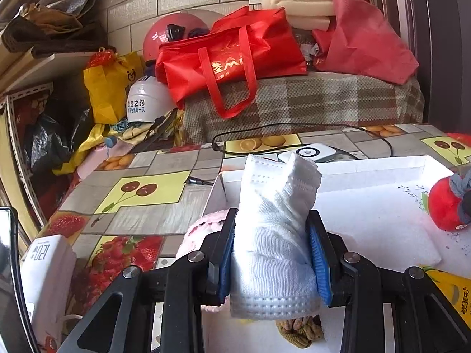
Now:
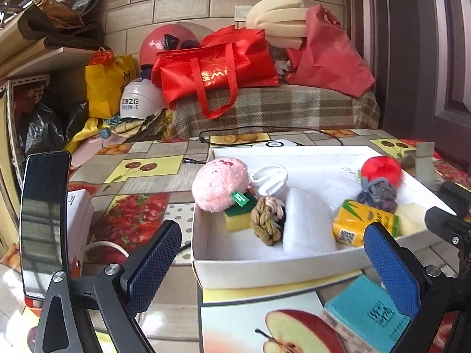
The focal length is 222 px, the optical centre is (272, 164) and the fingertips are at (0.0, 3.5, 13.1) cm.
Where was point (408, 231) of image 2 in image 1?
out of view
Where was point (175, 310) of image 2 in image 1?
out of view
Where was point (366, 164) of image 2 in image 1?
[435, 190]
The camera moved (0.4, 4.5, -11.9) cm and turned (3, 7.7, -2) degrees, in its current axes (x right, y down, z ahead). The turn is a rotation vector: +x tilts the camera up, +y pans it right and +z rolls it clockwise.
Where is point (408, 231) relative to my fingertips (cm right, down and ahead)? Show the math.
In image 1: out of view, so can't triangulate
Depth ≈ 21.3 cm
Right of the camera ≈ 15.7 cm
Down from the camera ≈ 7.7 cm
Offset = (right, down, depth) - fingertips = (15.7, 7.7, 21.3) - (0.0, 3.5, 13.1) = (15.7, 4.2, 8.2) cm
Between the fingers? no
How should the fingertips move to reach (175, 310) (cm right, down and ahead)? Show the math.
In image 1: out of view, so can't triangulate
Depth ≈ 14.5 cm
Right of the camera ≈ -8.2 cm
Down from the camera ≈ 12.4 cm
Offset = (right, down, depth) - fingertips = (-8.2, 12.4, 14.5) - (0.0, 3.5, 13.1) = (-8.2, 8.9, 1.4) cm
Between the fingers? no
